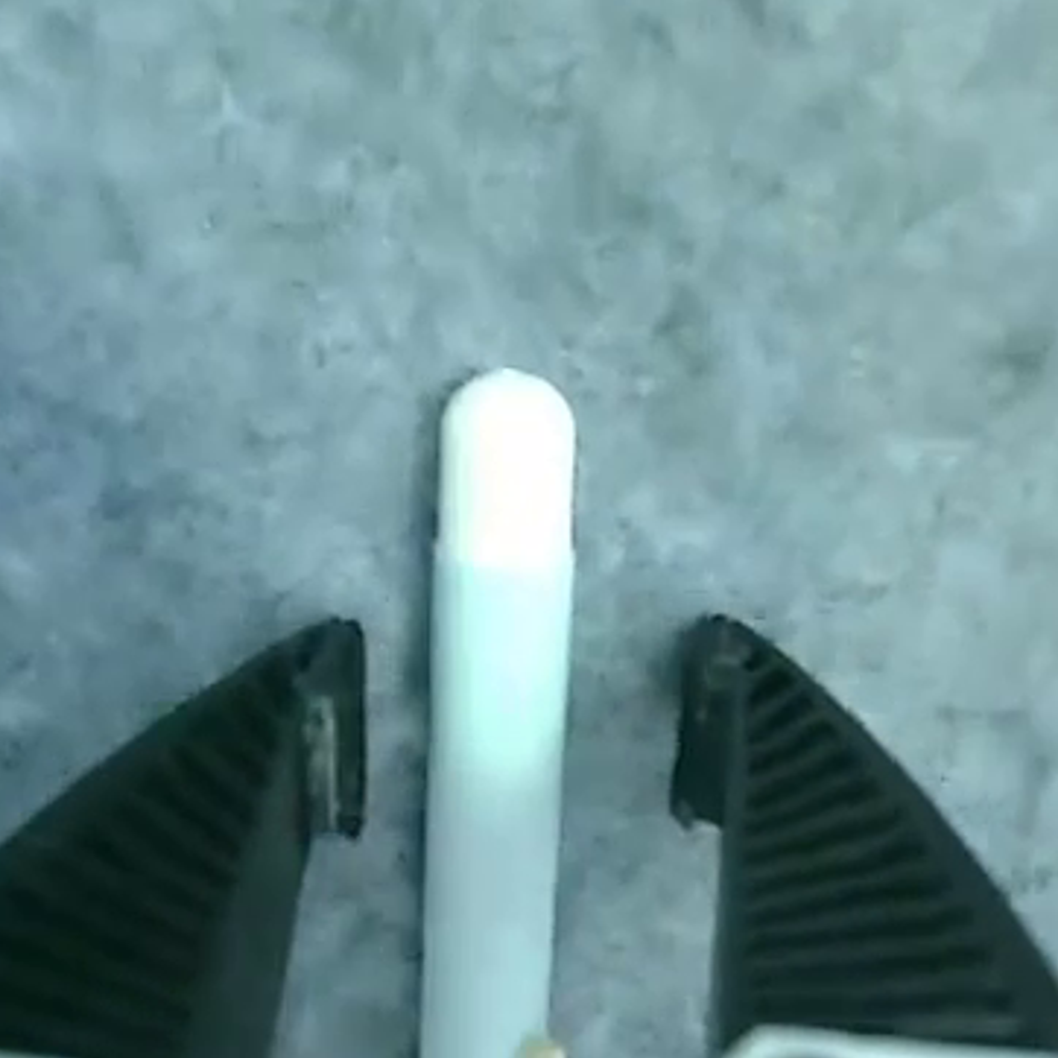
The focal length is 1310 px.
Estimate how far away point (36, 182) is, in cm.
11.0
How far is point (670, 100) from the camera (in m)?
0.109
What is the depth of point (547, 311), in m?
0.114
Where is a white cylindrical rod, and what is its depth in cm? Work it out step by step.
Location: (507, 431)
Edge pixels: (430, 742), (561, 747)
Apparent span = √((561 - 430)² + (747 - 742)²) = 131 px
True span ≈ 1.2 cm
Depth = focal length · true span / apparent span = 1310 · 1.2 / 131 = 12.0 cm
